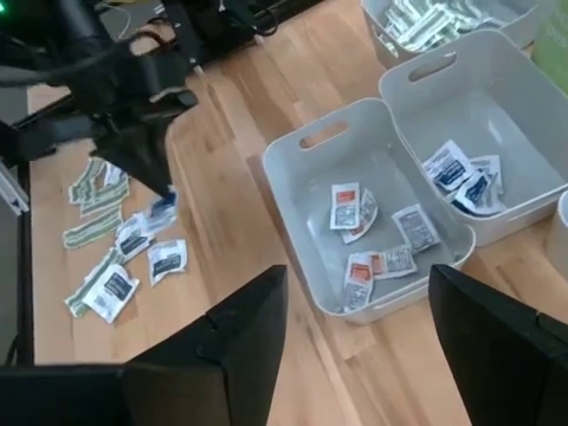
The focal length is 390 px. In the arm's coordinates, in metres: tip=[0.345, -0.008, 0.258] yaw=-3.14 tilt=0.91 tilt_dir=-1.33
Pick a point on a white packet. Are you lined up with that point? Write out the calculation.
White packet: pixel (346, 193)
Where the gripper would land if lowered straight down: (430, 380)
Gap right in the image ≈ -0.068 m
Gap up in the image ≈ 0.193 m
Image right, in the arm's axes = (cos(yaw), sin(yaw)) = (cos(-3.14), sin(-3.14)) = (-1.000, -0.002)
Image up, in the arm's axes = (-sin(yaw), cos(yaw)) = (0.002, -1.000)
Move = gap right * image right + gap up * image up = -0.068 * (-1.000, -0.002) + 0.193 * (0.002, -1.000) = (0.068, -0.193) m
Target = tip + move = (0.345, -0.008) + (0.068, -0.193) = (0.413, -0.201) m
Distance to move = sqrt(0.068^2 + (-0.193)^2) = 0.205 m
Lined up (within 0.02 m)? 0.205 >= 0.02, so no
